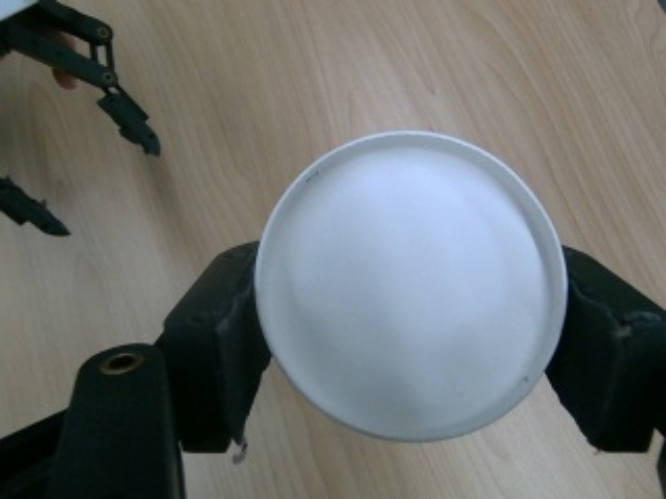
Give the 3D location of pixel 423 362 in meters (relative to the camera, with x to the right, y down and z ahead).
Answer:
(0.016, 0.020, 0.078)

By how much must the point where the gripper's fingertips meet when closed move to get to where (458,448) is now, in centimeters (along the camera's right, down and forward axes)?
(6.4, 12.0, 17.1)

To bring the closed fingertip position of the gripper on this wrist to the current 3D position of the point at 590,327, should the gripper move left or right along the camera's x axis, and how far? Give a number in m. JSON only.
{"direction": "right", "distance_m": 0.027}

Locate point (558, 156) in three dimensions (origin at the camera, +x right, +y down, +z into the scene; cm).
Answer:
(16.2, -6.7, 31.4)

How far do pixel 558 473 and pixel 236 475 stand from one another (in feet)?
0.67

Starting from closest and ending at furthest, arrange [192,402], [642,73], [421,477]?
1. [192,402]
2. [421,477]
3. [642,73]

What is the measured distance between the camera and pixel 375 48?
345 mm

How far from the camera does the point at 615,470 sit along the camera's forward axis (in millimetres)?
270

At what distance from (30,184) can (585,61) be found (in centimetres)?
42.7

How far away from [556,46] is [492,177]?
0.32m

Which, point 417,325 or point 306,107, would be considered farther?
point 306,107

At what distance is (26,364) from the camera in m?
0.32

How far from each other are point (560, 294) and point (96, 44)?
0.877 feet

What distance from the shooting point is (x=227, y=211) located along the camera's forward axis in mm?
330

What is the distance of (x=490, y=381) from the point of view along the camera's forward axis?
76mm

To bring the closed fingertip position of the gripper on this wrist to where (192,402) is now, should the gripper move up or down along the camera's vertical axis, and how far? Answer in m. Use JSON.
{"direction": "down", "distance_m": 0.018}

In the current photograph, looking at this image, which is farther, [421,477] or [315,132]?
[315,132]

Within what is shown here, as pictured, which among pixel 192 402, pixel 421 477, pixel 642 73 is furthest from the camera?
pixel 642 73

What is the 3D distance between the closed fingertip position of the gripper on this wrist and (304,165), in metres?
0.23

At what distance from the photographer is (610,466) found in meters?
0.27

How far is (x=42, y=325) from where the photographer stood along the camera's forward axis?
0.33 meters

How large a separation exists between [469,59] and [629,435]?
32.3 centimetres

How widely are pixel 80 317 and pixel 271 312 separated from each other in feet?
0.97

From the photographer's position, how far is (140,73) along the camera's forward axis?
36.0 cm

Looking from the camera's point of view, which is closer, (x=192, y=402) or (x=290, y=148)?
(x=192, y=402)

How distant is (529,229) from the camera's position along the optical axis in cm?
8.0

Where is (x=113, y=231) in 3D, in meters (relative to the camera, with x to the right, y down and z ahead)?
(-0.158, -0.013, 0.336)
